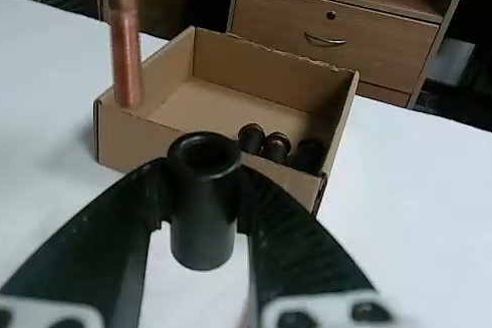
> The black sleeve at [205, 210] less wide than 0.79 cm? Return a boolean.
false
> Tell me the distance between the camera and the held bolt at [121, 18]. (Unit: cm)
14.7
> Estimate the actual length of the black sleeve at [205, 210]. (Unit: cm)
4.4
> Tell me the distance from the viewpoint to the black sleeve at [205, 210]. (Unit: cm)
12.4
